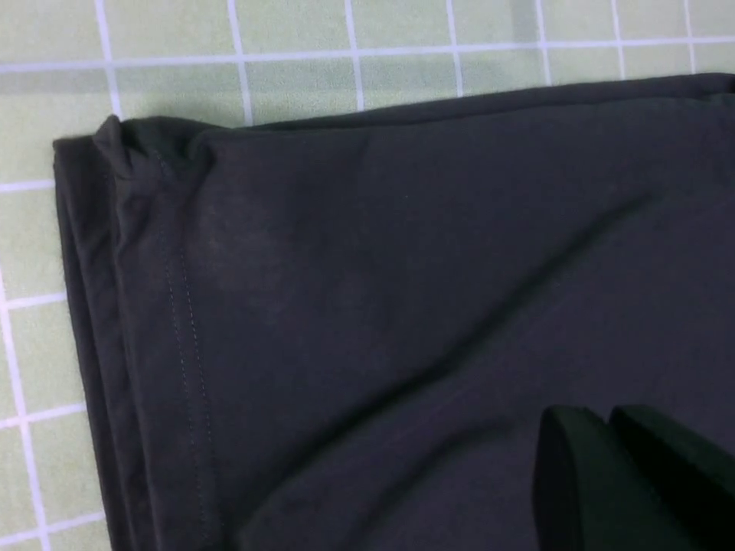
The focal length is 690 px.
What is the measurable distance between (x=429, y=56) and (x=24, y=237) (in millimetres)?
175

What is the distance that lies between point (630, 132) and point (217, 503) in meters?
0.255

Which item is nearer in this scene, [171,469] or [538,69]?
[171,469]

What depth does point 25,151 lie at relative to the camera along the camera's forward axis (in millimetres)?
231

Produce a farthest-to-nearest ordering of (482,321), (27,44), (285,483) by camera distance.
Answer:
(482,321)
(285,483)
(27,44)

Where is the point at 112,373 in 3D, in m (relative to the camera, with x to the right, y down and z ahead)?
(-0.090, 0.035, 0.240)

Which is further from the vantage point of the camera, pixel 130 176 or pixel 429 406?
pixel 429 406

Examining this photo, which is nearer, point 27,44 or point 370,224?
point 27,44

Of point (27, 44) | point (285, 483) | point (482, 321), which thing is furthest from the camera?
point (482, 321)

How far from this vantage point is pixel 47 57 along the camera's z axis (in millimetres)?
233

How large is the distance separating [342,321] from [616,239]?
0.149 m

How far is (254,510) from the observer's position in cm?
26.3

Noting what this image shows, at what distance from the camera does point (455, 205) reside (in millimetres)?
299

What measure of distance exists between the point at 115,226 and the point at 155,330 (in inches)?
1.55

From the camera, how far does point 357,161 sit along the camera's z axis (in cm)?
27.8

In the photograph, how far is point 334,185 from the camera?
0.274m

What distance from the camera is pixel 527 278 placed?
317 mm

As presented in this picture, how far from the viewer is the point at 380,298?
0.932 ft

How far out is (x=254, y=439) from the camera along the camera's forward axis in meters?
0.263

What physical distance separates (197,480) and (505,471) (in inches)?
5.41

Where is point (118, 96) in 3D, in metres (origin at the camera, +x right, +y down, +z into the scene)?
(-0.088, -0.063, 0.243)

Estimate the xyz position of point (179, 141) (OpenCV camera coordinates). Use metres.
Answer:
(-0.068, -0.048, 0.249)

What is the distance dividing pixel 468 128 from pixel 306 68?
76 millimetres
